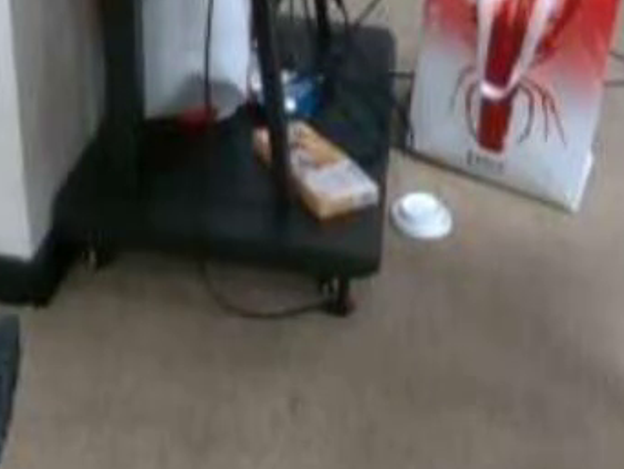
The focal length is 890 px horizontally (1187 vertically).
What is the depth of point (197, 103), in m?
1.239
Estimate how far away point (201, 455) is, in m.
0.941
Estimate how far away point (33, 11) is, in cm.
101.3
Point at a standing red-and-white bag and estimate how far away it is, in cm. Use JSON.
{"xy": [520, 48], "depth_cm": 132.3}
